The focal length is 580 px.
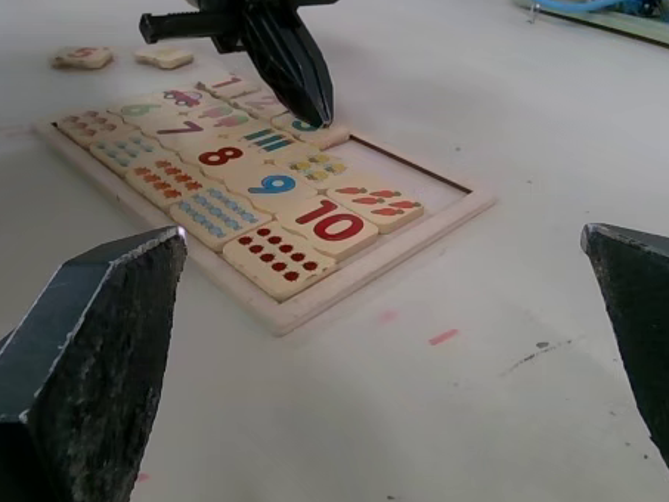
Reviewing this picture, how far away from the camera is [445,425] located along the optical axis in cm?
16.2

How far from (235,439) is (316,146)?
0.540 feet

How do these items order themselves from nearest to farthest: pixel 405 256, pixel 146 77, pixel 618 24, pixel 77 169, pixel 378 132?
pixel 405 256, pixel 77 169, pixel 378 132, pixel 146 77, pixel 618 24

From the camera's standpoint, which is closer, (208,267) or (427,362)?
(427,362)

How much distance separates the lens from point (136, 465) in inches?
3.18

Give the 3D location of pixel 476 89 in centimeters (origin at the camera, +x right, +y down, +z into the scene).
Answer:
(9.2, -10.5, 36.7)

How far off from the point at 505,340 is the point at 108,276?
0.480 ft

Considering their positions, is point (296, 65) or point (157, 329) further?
point (296, 65)

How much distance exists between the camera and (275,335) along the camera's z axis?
0.187 metres

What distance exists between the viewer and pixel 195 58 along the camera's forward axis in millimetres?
400

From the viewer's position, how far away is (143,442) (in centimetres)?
8.4

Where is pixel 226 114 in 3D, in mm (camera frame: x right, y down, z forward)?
(-59, -74, 308)

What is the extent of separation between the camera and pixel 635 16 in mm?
492

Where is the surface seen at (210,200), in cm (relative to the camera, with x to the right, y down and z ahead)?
(-5.2, -2.1, 23.9)

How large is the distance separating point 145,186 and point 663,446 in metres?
0.214

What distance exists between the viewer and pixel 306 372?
0.576 ft

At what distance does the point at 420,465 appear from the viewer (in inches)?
5.97

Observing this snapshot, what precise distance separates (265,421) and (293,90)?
0.181 meters

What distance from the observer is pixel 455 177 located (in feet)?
0.880

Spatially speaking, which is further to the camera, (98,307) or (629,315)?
(629,315)

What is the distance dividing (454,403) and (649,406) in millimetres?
85

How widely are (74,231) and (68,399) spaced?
182mm

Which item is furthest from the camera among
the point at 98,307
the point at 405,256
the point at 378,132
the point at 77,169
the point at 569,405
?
the point at 378,132
